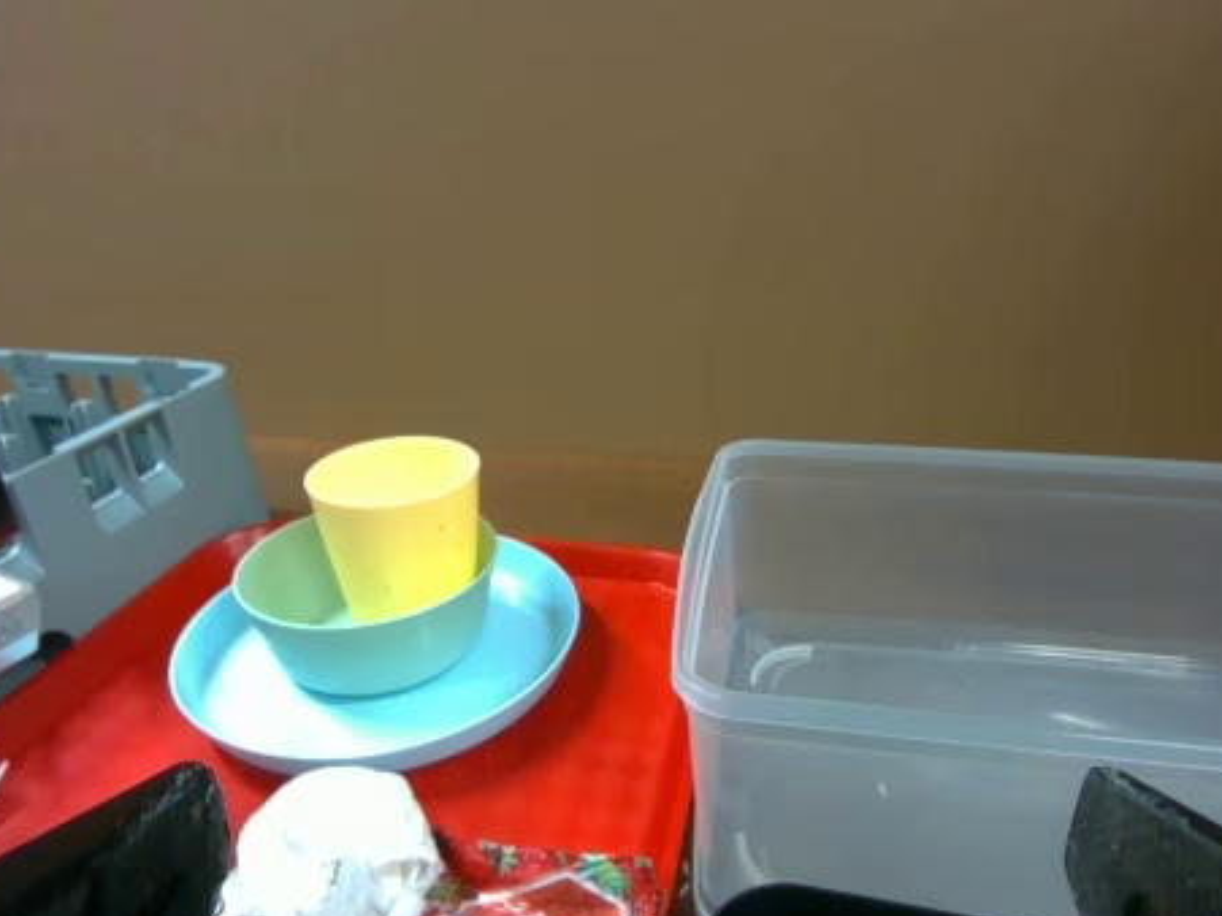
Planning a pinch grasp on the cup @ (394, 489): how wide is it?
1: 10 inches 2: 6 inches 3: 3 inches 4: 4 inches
3: 3 inches
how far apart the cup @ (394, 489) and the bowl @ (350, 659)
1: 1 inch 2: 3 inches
2: 3 inches
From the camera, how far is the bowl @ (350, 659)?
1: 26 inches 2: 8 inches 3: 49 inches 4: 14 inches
4: 14 inches
